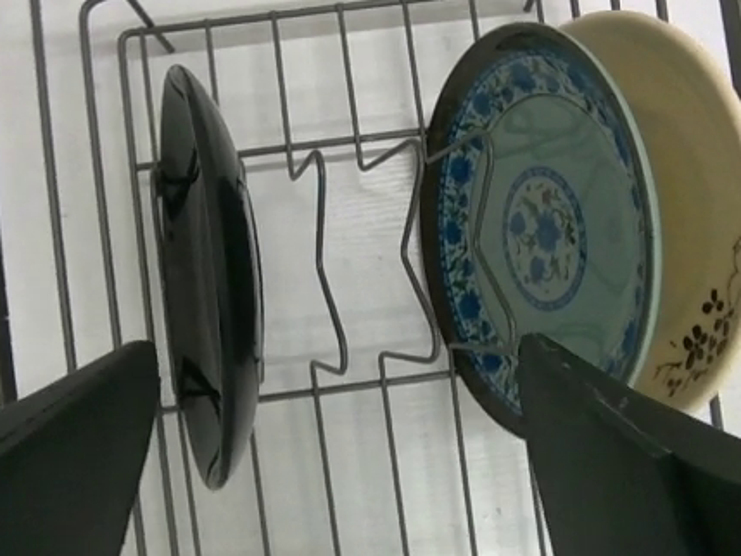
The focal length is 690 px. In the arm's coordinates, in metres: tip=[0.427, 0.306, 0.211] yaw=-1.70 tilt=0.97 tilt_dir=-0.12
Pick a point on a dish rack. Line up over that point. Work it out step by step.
Dish rack: at (375, 536)
Going straight down, the gripper lands at: (355, 341)
Gap right in the image ~ 0.008 m
Gap up in the image ~ -0.093 m
Image right, in the arm's axes = (cos(yaw), sin(yaw)) = (cos(-1.70), sin(-1.70)) = (-0.129, -0.992)
Image up, in the arm's axes = (-sin(yaw), cos(yaw)) = (0.992, -0.129)
Move = gap right * image right + gap up * image up = 0.008 * (-0.129, -0.992) + (-0.093) * (0.992, -0.129) = (-0.093, 0.004) m
New position = tip + move = (0.427, 0.306) + (-0.093, 0.004) = (0.334, 0.310) m
Distance to move = sqrt((-0.093)**2 + 0.004**2) = 0.093 m
Lined up before moving (within 0.02 m)? 0.093 >= 0.02, so no
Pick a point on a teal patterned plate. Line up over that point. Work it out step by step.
Teal patterned plate: at (539, 223)
Going straight down, the gripper lands at: (355, 341)
Gap right in the image ~ 0.070 m
Gap up in the image ~ 0.043 m
Image right, in the arm's axes = (cos(yaw), sin(yaw)) = (cos(-1.70), sin(-1.70)) = (-0.129, -0.992)
Image up, in the arm's axes = (-sin(yaw), cos(yaw)) = (0.992, -0.129)
Move = gap right * image right + gap up * image up = 0.070 * (-0.129, -0.992) + 0.043 * (0.992, -0.129) = (0.034, -0.075) m
New position = tip + move = (0.427, 0.306) + (0.034, -0.075) = (0.461, 0.231) m
Distance to move = sqrt(0.034**2 + (-0.075)**2) = 0.082 m
Lined up before moving (within 0.02 m)? 0.082 >= 0.02, so no
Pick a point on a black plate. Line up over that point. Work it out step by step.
Black plate: at (209, 233)
Going straight down, the gripper lands at: (355, 341)
Gap right in the image ~ -0.037 m
Gap up in the image ~ 0.031 m
Image right, in the arm's axes = (cos(yaw), sin(yaw)) = (cos(-1.70), sin(-1.70)) = (-0.129, -0.992)
Image up, in the arm's axes = (-sin(yaw), cos(yaw)) = (0.992, -0.129)
Move = gap right * image right + gap up * image up = -0.037 * (-0.129, -0.992) + 0.031 * (0.992, -0.129) = (0.036, 0.033) m
New position = tip + move = (0.427, 0.306) + (0.036, 0.033) = (0.463, 0.339) m
Distance to move = sqrt(0.036**2 + 0.033**2) = 0.049 m
Lined up before moving (within 0.02 m)? 0.049 >= 0.02, so no
